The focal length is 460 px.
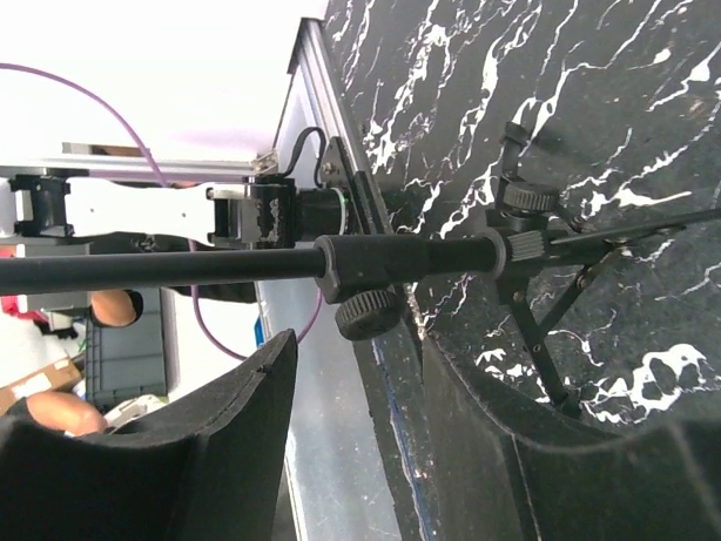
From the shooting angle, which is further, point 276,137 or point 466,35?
point 276,137

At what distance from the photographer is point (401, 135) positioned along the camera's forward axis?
1.413 feet

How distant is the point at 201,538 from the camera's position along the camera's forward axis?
0.07 m

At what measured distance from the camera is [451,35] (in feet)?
1.16

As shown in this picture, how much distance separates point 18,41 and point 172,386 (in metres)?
1.94

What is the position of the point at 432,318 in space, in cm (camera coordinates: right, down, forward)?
(6.2, 4.1, 39.4)

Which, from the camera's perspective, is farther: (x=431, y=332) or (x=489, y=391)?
(x=431, y=332)

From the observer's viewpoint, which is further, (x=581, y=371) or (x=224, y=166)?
(x=224, y=166)

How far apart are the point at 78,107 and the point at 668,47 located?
2.489 feet

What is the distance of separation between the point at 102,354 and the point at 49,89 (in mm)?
1808

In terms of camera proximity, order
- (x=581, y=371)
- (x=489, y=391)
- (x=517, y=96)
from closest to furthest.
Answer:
1. (x=489, y=391)
2. (x=581, y=371)
3. (x=517, y=96)

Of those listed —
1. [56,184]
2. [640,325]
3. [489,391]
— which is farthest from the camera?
[56,184]

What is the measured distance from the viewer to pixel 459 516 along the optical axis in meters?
0.09

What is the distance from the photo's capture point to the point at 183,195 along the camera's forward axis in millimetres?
489

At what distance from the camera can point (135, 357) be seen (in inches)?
86.82

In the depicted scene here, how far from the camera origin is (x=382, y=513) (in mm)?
497

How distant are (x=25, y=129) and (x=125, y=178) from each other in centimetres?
16.1

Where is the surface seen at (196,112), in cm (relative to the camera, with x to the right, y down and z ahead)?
(-26.7, -25.8, 75.2)

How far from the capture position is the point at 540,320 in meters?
0.28

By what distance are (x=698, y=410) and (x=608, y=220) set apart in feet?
0.32

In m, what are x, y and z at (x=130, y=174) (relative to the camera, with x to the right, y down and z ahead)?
(-0.360, -0.151, 0.723)

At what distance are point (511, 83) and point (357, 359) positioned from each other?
13.64 inches

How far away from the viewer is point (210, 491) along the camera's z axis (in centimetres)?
6.4
